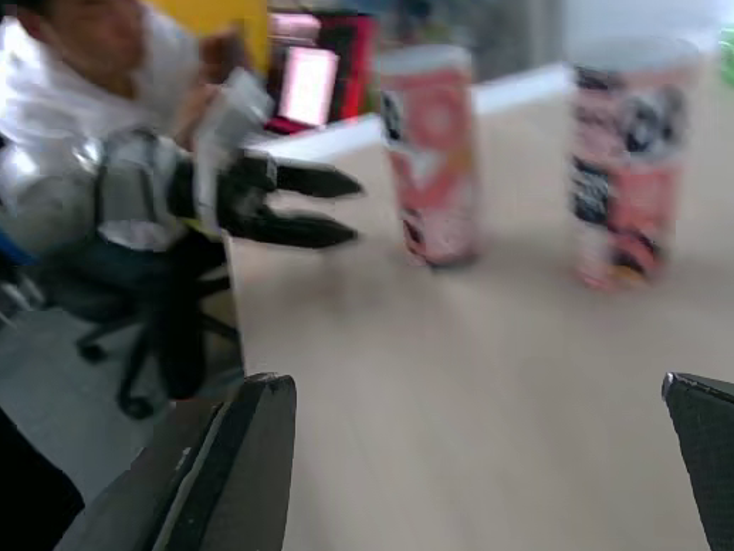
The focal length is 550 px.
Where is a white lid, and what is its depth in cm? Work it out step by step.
Location: (456, 60)
Opposite edges: (375, 64), (469, 53)
Size in pixels = √((469 - 375)² + (64 - 53)²) = 95 px
Actual size ≈ 6.5 cm
Distance = focal length · actual size / size in pixels = 550 · 6.5 / 95 = 37.6 cm
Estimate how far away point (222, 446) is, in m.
0.068
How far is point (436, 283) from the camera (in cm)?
42.7
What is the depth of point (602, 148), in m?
0.327
